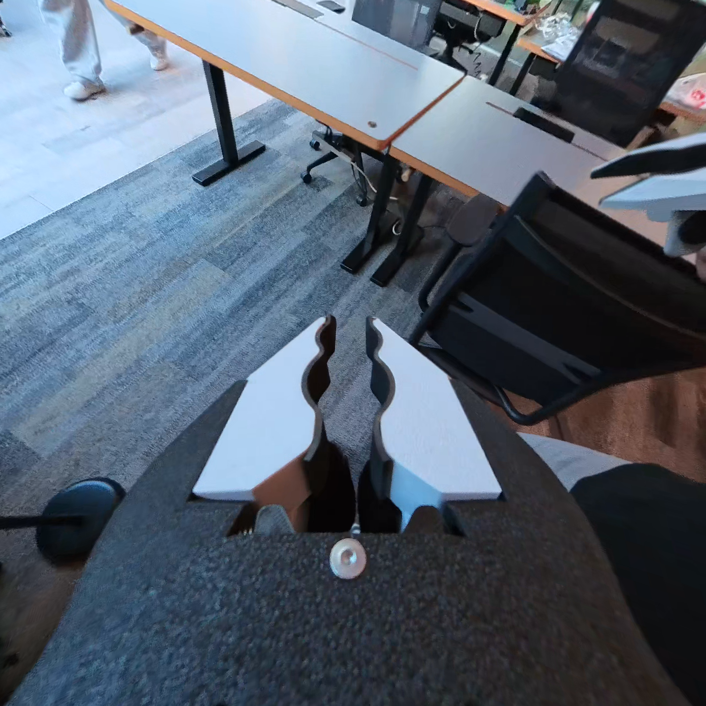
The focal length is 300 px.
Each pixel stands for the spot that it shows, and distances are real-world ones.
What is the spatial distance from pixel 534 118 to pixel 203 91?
2296mm

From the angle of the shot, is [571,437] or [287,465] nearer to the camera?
[287,465]

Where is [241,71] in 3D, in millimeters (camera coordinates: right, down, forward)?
(-380, -960, 1011)

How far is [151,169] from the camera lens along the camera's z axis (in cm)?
174.8

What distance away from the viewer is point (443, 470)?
0.07 metres

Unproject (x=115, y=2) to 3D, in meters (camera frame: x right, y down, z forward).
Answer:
(-0.859, -1.268, 1.071)

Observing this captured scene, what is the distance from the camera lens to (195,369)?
1273mm

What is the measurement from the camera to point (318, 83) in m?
1.04

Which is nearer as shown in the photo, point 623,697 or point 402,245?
point 623,697

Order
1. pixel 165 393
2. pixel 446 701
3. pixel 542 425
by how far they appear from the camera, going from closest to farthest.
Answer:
pixel 446 701, pixel 165 393, pixel 542 425

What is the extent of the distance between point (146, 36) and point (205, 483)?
10.494 ft

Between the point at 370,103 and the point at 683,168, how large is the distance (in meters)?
1.12

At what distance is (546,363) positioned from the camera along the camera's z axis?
80.4 cm

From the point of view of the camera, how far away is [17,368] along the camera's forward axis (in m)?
1.16

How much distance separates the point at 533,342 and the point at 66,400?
1628mm

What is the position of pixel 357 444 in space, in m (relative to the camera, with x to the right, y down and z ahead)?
(0.019, 0.384, 1.239)

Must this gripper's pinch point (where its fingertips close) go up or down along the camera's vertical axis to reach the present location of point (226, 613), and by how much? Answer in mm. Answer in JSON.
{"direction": "down", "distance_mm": 53}

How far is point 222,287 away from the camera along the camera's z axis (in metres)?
1.48

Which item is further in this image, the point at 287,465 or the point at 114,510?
the point at 114,510

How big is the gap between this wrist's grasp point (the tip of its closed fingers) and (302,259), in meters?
1.59

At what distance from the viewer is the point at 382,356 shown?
0.11 m

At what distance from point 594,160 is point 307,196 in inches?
56.80

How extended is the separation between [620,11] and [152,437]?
2525mm

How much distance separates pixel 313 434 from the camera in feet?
0.25

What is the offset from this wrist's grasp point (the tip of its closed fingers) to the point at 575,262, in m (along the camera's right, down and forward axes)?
(0.368, -0.135, 0.337)

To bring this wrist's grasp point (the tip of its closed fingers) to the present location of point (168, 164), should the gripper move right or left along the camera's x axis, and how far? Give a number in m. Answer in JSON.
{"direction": "left", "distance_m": 1.116}

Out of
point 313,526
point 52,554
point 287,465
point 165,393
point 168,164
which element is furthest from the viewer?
point 168,164
